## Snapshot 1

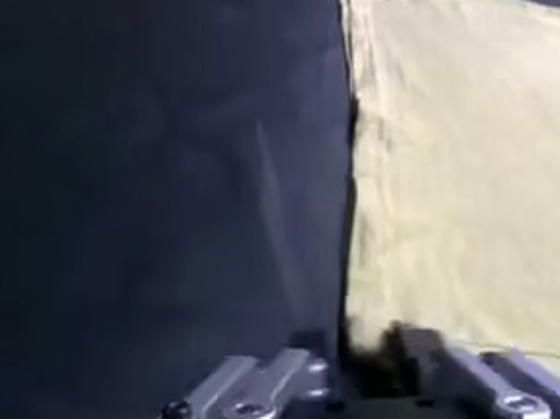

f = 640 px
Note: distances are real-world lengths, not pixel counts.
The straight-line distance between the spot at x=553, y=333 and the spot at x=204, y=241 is 148 millimeters.
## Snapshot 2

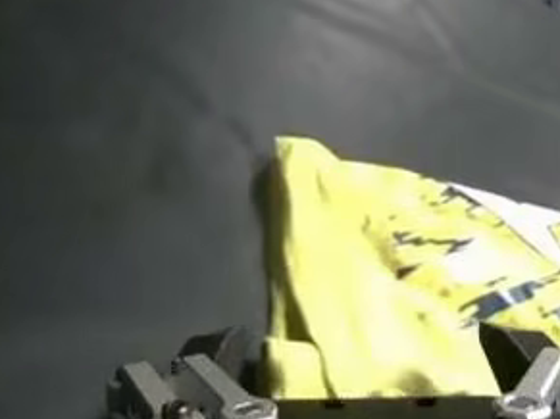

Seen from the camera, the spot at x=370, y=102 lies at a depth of 366 millimeters.
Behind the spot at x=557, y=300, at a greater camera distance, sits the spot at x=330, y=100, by 59 millimeters.
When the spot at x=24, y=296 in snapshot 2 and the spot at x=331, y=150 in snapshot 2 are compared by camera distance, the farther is the spot at x=331, y=150 in snapshot 2.
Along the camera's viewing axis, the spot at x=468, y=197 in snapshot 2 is 326 millimeters out.
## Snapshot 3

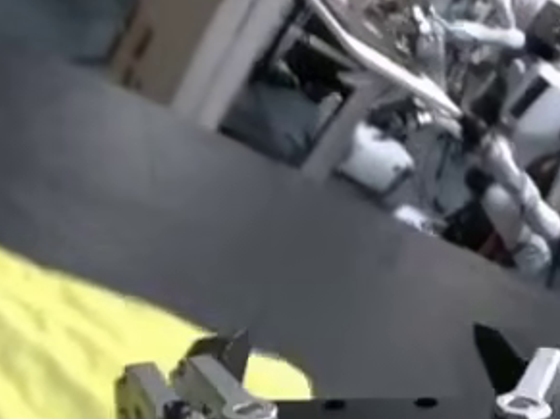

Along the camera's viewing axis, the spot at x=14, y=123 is 460 millimeters out.
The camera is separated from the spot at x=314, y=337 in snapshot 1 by 236 millimeters.
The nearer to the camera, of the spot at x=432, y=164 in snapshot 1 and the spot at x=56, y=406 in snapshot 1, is the spot at x=56, y=406 in snapshot 1.
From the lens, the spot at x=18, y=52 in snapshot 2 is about 286 millimeters away.
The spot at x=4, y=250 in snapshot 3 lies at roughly 359 millimeters from the camera.
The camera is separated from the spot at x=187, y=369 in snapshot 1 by 218 millimeters.
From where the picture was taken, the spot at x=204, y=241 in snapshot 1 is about 267 millimeters away.
